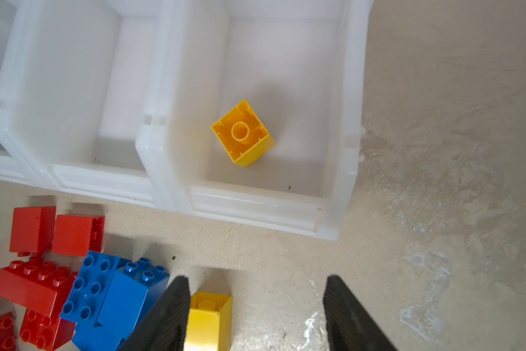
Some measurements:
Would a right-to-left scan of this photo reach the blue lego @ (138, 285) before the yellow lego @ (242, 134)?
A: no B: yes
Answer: A
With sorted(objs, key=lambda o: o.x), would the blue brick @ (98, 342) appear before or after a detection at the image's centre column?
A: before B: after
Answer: A
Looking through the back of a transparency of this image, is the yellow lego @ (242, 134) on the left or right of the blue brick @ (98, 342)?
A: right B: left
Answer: B
